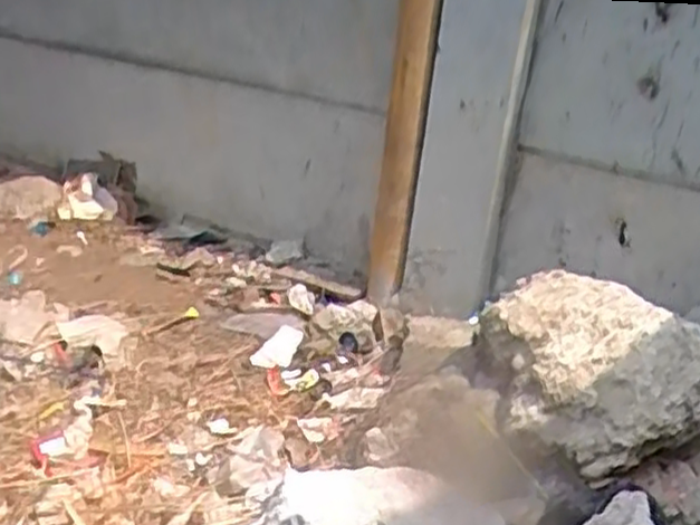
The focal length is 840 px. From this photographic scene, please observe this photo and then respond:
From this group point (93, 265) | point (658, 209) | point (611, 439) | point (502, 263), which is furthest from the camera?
point (93, 265)

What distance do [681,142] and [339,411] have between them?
73.8 cm

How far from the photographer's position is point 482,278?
1685 mm

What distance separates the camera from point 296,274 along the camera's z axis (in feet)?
6.152

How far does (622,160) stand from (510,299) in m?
0.356

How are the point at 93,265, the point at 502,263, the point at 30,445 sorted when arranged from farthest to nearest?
the point at 93,265, the point at 502,263, the point at 30,445

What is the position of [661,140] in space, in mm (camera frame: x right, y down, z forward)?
(533, -209, 1460)

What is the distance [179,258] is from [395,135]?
2.203 feet

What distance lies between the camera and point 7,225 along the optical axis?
1.989 m

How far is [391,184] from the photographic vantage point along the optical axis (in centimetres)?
173.8

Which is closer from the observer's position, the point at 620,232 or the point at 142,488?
the point at 142,488

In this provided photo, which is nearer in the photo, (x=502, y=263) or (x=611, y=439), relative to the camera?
(x=611, y=439)

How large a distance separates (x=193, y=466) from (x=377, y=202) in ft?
2.310

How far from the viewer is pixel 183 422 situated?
4.576 feet

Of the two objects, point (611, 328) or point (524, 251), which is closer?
point (611, 328)

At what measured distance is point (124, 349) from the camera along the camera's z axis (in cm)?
155.9

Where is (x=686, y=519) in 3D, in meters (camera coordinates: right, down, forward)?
(0.457, 0.350, 1.162)

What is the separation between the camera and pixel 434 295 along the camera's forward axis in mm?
1710

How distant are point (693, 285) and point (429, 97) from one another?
59.0 cm

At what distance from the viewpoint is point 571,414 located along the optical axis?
3.815ft

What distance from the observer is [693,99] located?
55.68 inches

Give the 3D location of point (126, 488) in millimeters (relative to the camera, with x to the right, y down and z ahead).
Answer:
(-327, 331, 1220)

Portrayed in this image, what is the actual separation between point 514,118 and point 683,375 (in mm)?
643
